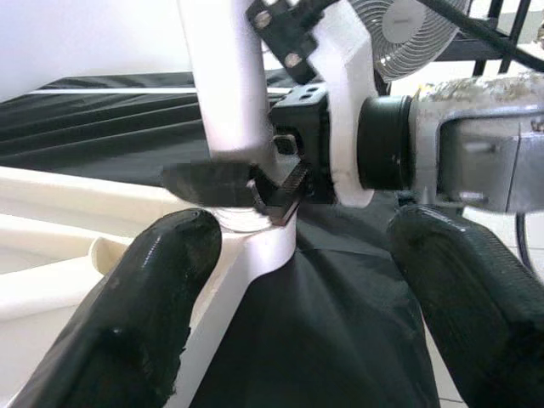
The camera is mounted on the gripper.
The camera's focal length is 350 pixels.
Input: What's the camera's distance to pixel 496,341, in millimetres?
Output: I'd estimate 60 millimetres.
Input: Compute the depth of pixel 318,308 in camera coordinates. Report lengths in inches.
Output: About 8.3 inches.
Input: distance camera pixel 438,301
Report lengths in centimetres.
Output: 7.5 centimetres from the camera.
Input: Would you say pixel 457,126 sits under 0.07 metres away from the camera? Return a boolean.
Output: false
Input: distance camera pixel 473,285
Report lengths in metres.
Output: The depth is 0.065 metres.
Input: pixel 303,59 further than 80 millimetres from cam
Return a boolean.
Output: true
